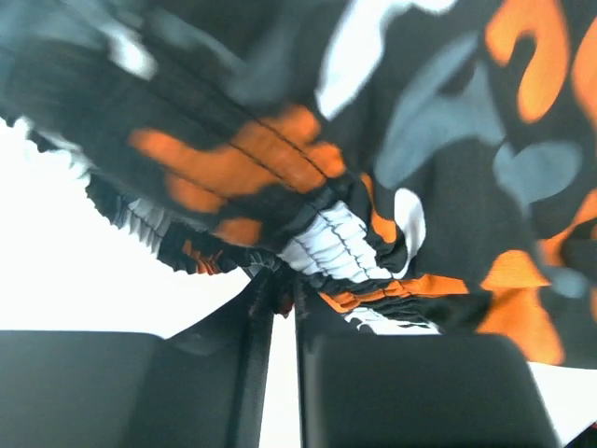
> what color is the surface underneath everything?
white
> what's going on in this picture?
a dark gripper is closed on the gathered edge of a black, orange, grey and white patterned piece of fabric, over a white surface.
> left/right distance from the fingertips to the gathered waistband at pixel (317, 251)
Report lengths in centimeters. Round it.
Right 1 centimeter
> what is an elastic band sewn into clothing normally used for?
it's for keeping the clothing snug while letting it stretch.
